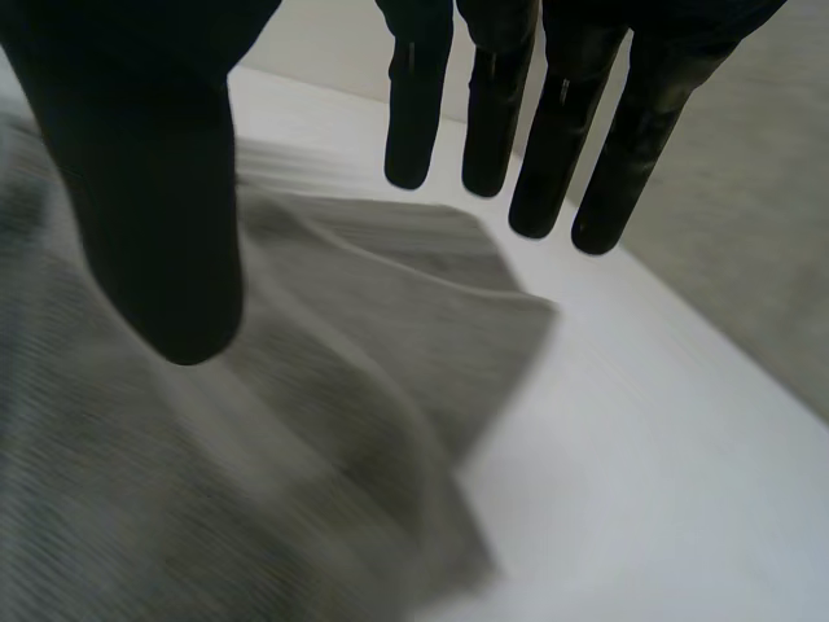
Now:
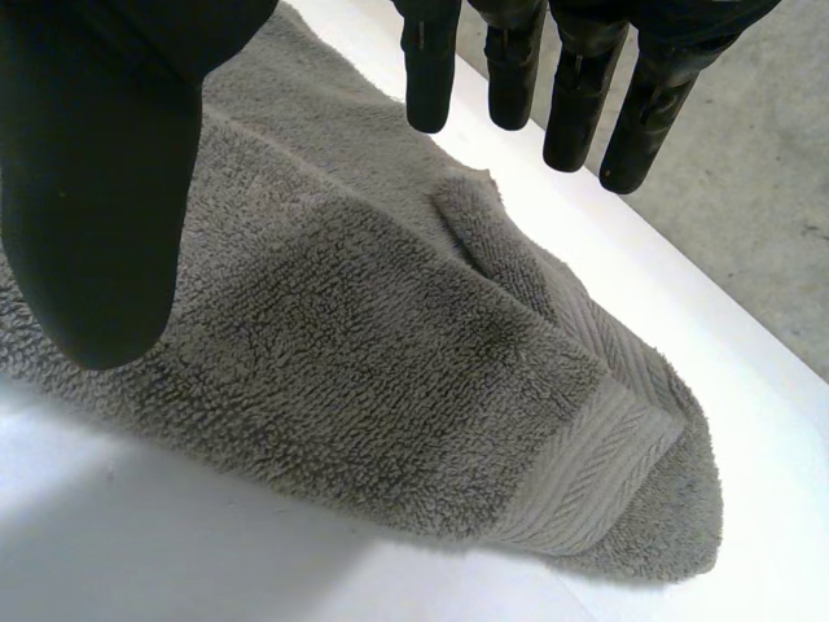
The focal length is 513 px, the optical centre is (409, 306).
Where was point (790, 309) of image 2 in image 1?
out of view
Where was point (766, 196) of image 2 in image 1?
out of view
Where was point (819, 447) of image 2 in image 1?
out of view
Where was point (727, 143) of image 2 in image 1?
out of view
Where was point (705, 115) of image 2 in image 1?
out of view
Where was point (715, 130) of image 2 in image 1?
out of view
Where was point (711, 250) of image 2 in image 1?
out of view
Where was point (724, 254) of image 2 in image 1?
out of view
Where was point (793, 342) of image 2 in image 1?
out of view
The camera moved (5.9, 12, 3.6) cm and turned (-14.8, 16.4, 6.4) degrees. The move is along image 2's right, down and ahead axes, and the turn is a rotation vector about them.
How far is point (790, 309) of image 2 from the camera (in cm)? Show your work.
Match in image 1: out of view, so can't triangulate
Depth ~ 58.4 cm
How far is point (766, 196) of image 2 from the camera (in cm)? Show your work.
Match in image 1: out of view, so can't triangulate
Depth ~ 56.5 cm
